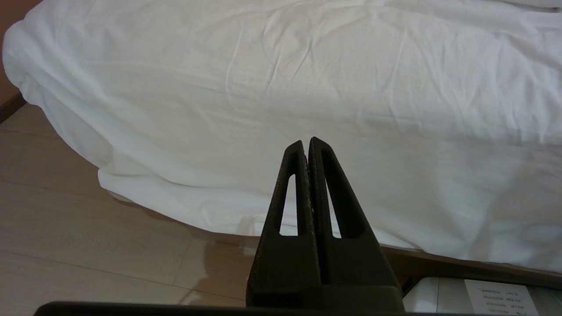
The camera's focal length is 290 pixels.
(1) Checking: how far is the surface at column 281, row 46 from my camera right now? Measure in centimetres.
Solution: The surface at column 281, row 46 sits 34.4 cm from the camera.
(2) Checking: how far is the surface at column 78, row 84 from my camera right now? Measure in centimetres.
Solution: The surface at column 78, row 84 sits 38.3 cm from the camera.
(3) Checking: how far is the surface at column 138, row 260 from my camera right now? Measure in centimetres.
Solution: The surface at column 138, row 260 sits 74.4 cm from the camera.
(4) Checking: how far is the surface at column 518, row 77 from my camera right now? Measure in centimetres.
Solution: The surface at column 518, row 77 sits 30.9 cm from the camera.
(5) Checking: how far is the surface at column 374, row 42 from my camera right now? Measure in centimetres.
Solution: The surface at column 374, row 42 sits 33.7 cm from the camera.
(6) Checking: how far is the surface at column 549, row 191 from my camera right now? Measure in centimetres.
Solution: The surface at column 549, row 191 sits 33.6 cm from the camera.
